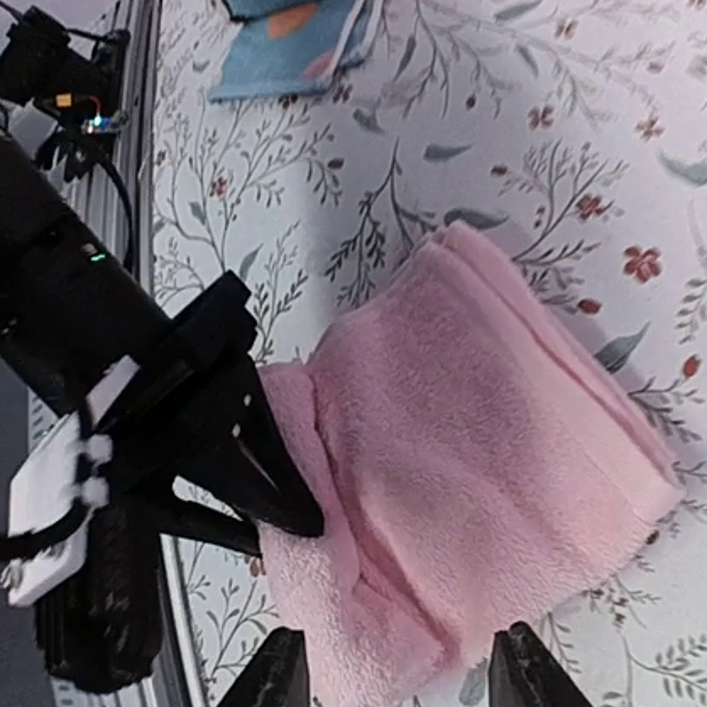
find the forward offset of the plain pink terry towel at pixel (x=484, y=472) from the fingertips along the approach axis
approximately 11.5 cm
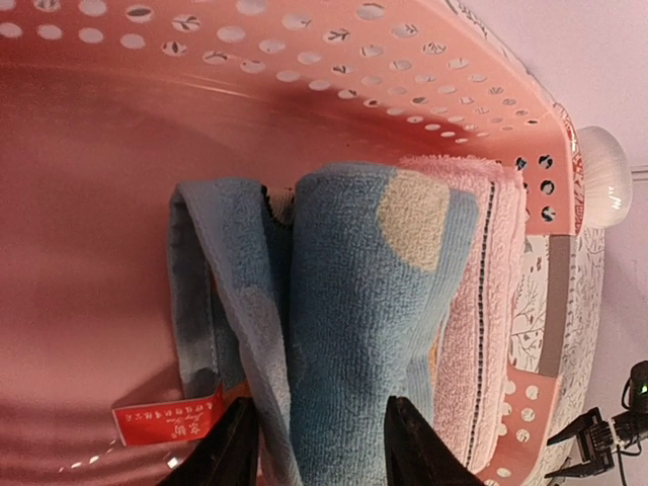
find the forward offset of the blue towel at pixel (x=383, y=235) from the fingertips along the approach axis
approximately 3.0 cm
